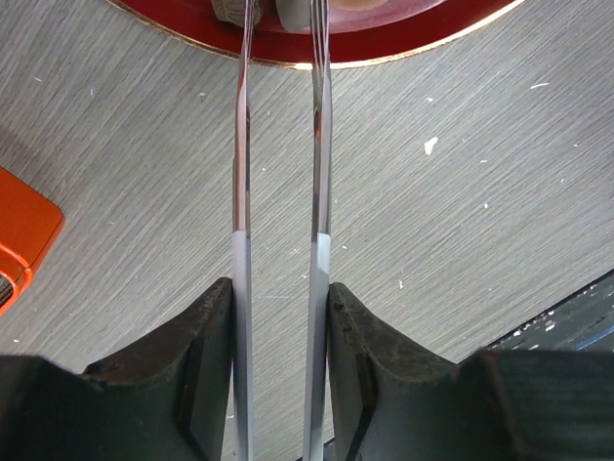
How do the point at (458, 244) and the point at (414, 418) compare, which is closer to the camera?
the point at (414, 418)
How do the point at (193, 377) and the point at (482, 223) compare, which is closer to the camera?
the point at (193, 377)
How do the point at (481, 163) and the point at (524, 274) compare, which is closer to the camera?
the point at (481, 163)
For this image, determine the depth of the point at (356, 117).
0.233 m
